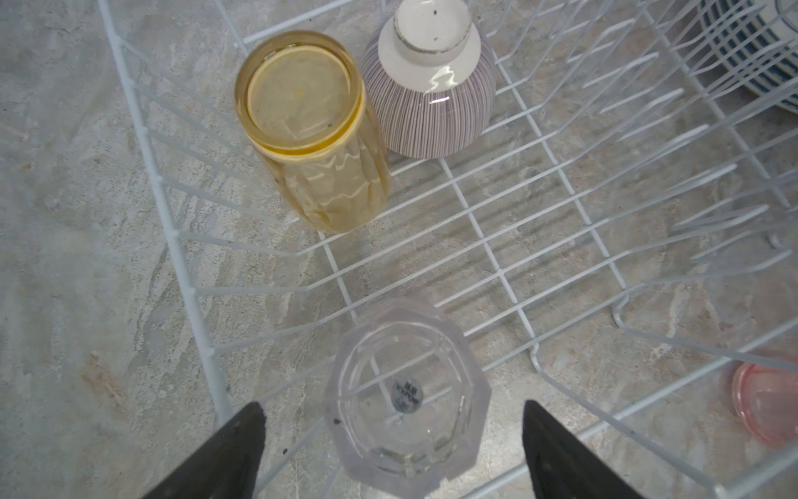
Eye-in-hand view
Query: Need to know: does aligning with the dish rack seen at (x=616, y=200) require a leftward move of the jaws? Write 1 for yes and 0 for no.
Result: 0
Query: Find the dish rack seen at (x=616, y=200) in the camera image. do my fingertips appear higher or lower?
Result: lower
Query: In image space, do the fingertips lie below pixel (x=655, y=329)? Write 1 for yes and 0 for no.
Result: 1
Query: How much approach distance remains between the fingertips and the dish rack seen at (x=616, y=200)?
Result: 7 inches
